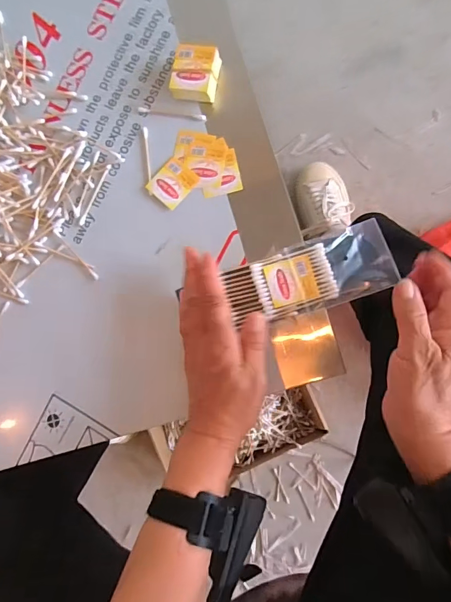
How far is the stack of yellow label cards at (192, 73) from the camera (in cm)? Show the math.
Edge pixels: (200, 44), (191, 101)
True size ≈ 5.7 cm
Size in pixels = √((200 - 191)² + (101 - 44)²) = 58 px
Focal length ≈ 400 px
Depth = focal length × true size / size in pixels = 400 × 5.7 / 58 = 39.3 cm
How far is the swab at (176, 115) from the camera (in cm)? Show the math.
Edge pixels: (137, 110), (206, 118)
True size ≈ 7.1 cm
Size in pixels = √((206 - 137)² + (118 - 110)²) = 69 px
Depth = focal length × true size / size in pixels = 400 × 7.1 / 69 = 41.2 cm
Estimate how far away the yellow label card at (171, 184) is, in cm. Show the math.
Edge pixels: (182, 158), (148, 194)
True size ≈ 5.0 cm
Size in pixels = √((182 - 148)² + (194 - 158)²) = 50 px
Depth = focal length × true size / size in pixels = 400 × 5.0 / 50 = 40.0 cm
